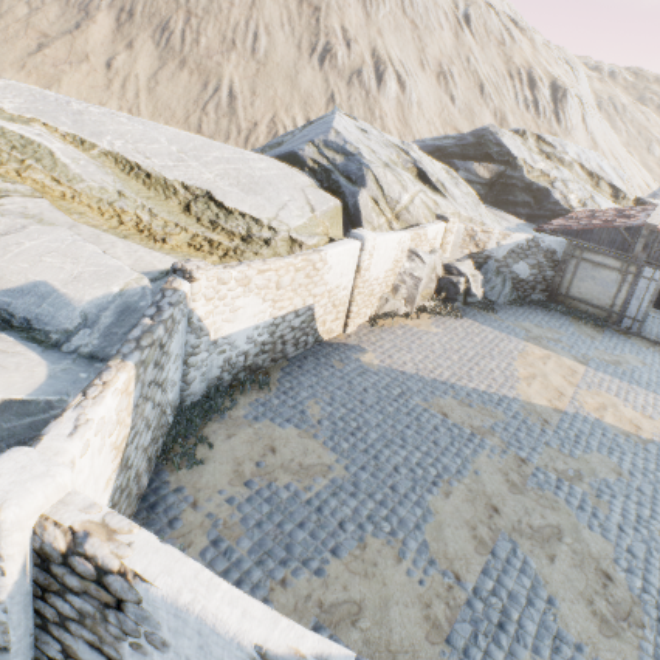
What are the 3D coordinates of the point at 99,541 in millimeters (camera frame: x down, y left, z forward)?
(1718, 1913, 4350)

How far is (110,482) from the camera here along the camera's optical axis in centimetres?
674

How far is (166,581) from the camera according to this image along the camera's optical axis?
4190 millimetres

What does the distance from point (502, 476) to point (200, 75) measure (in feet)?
145

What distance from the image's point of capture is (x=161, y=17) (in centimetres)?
4490

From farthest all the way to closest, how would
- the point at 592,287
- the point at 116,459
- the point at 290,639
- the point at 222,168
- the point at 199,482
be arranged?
the point at 592,287, the point at 222,168, the point at 199,482, the point at 116,459, the point at 290,639

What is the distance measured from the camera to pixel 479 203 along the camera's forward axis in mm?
24607

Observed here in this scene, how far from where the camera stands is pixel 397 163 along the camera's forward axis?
22.4 m

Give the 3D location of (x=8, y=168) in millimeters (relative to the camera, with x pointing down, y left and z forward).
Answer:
(-3958, 7758, 11526)

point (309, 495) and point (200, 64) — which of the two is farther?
point (200, 64)

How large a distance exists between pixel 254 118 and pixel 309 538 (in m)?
40.5

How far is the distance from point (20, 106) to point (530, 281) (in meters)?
19.6

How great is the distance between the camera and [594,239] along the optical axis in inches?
801

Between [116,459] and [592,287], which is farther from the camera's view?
[592,287]

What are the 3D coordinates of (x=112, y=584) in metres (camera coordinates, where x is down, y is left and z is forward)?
(2.02, 1.76, 4.27)

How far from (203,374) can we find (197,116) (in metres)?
36.6

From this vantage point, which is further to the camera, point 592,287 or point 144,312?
point 592,287

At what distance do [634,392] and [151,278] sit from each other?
14.6m

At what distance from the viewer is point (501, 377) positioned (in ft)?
49.5

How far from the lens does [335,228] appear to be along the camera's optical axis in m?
18.7

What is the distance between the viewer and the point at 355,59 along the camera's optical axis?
47947 millimetres

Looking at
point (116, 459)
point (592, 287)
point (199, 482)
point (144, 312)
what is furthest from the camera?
point (592, 287)

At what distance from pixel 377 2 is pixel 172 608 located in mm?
63712
